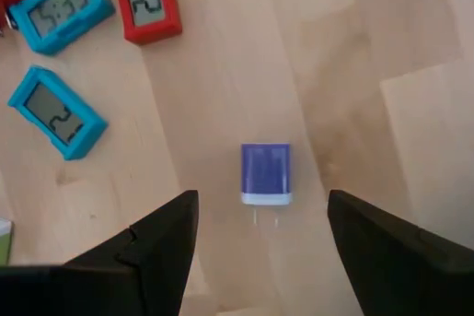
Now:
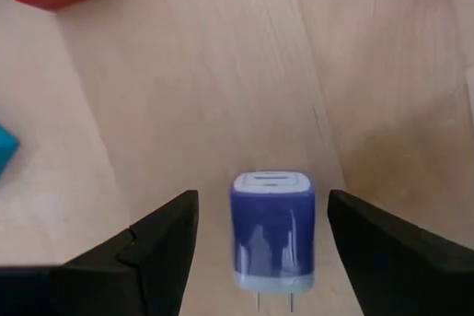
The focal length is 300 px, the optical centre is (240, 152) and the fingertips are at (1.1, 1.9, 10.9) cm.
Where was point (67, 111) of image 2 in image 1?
[142, 105]
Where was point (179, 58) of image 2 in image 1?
[214, 74]
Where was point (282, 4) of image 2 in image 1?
[275, 43]
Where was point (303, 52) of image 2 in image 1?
[286, 70]
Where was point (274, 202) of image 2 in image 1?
[266, 146]
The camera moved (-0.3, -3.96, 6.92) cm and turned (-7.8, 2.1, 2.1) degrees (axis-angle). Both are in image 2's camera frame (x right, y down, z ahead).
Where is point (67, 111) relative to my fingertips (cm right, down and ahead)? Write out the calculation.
Same point in image 1: (142, 105)
Lens distortion: small
Without the rotation = (142, 105) rotated by (7.8, -2.1, -2.1) degrees = (124, 65)
Parallax in x = 124 - 67 = 57 px
Pixels from centre = 124 - 240 = -116 px
Depth = (focal length * move right - pixels from centre * move ahead) / parallax = (300 * (-0.3) - (-116) * 6.92) / 57 = (-90 - (-802.72)) / 57 = 712.72 / 57 = 12.5 cm
Right of the camera = (x - centre x) * depth / focal length = (67 - 240) * 12.5 / 300 = -7.2 cm
Down from the camera = (y - centre y) * depth / focal length = (111 - 152) * 12.5 / 300 = -1.7 cm
From the fingertips = (right, down, depth) - fingertips = (-7.2, -1.7, 12.5) - (1.1, 1.9, 10.9) = (-8.3, -3.6, 1.6) cm
Between the fingers? no
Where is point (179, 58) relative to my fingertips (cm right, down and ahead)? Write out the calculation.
Same point in image 1: (214, 74)
Lens distortion: small
Without the rotation = (214, 74) rotated by (7.8, -2.1, -2.1) degrees = (198, 29)
Parallax in y = 29 - 58 = -29 px
Pixels from centre = 29 - 152 = -123 px
Depth = (focal length * move down - pixels from centre * move ahead) / parallax = (300 * (-3.96) - (-123) * 6.92) / (-29) = (-1188 - (-851.16)) / (-29) = -336.84 / (-29) = 11.6 cm
Right of the camera = (x - centre x) * depth / focal length = (179 - 240) * 11.6 / 300 = -2.4 cm
Down from the camera = (y - centre y) * depth / focal length = (58 - 152) * 11.6 / 300 = -3.6 cm
From the fingertips = (right, down, depth) - fingertips = (-2.4, -3.6, 11.6) - (1.1, 1.9, 10.9) = (-3.5, -5.5, 0.7) cm
Between the fingers? no
